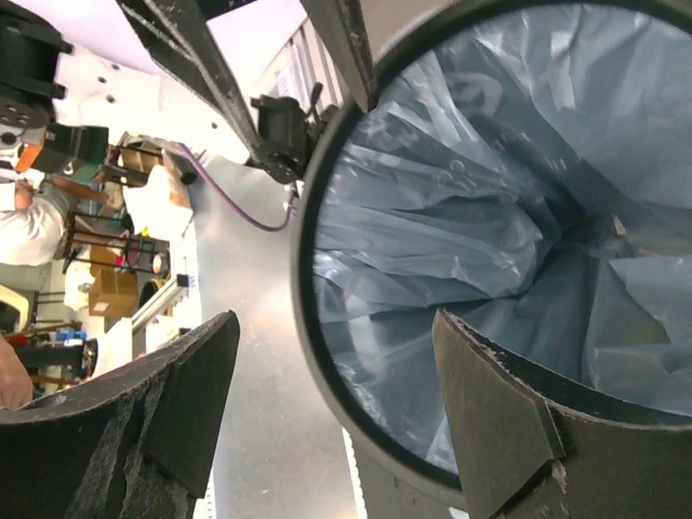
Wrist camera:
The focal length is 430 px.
Input: Which one's further back, the spot at (45, 215) or the spot at (158, 439)?
A. the spot at (45, 215)
B. the spot at (158, 439)
Output: A. the spot at (45, 215)
Input: Work out whether the spot at (137, 66) or the spot at (119, 306) is the more distant one.
A. the spot at (137, 66)
B. the spot at (119, 306)
Output: B. the spot at (119, 306)
Input: Find which of the spot at (484, 245) and the spot at (417, 449) lies farther from the camera.
A. the spot at (417, 449)
B. the spot at (484, 245)
Output: B. the spot at (484, 245)
Input: Estimate depth: the spot at (22, 224).
A. 54.7 in
B. 96.0 in
Output: B. 96.0 in
Input: Let me check the distance from the spot at (45, 215) to the spot at (158, 439).
A. 120.8 in
B. 209.2 in
Output: A. 120.8 in
